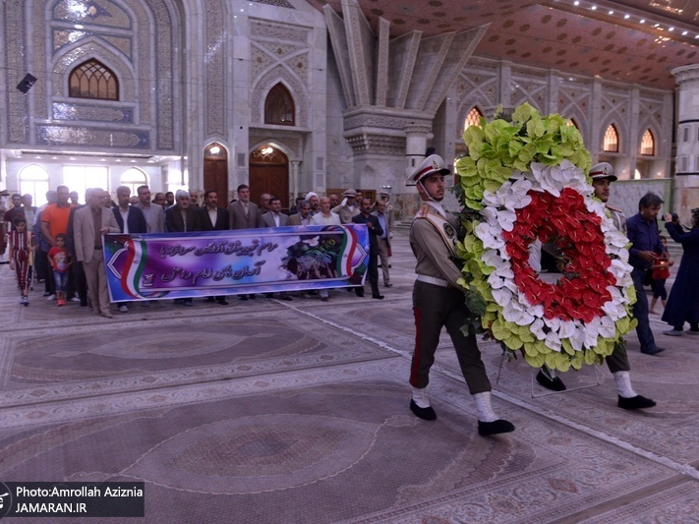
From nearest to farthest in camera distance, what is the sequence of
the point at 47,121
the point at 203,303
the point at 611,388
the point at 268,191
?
the point at 611,388
the point at 203,303
the point at 47,121
the point at 268,191

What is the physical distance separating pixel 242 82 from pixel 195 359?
14466 mm

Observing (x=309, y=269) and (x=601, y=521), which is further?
(x=309, y=269)

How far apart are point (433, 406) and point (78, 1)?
17285mm

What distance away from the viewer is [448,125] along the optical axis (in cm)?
2186

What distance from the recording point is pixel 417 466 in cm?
290

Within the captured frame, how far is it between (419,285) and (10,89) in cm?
1654

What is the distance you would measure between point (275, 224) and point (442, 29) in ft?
44.0

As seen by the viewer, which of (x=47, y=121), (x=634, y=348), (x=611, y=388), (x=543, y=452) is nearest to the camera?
(x=543, y=452)

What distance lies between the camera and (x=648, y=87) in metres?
27.4

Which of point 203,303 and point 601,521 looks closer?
point 601,521

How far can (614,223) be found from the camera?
448 cm

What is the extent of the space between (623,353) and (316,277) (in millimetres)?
4912

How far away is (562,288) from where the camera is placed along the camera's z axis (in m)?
3.54

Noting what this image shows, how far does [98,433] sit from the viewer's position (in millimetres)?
3273

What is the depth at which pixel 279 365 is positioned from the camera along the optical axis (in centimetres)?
468

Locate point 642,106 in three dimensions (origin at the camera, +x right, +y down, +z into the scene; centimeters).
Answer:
(1404, -744, 2753)

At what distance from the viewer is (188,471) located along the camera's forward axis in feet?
9.23

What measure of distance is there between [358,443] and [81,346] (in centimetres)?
328

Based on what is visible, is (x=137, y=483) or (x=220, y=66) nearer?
(x=137, y=483)

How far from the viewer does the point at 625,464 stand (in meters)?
2.92

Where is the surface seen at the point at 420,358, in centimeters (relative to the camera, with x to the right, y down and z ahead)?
(43, 59, 353)

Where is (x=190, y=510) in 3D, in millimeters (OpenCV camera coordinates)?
(-677, 1058, 2446)
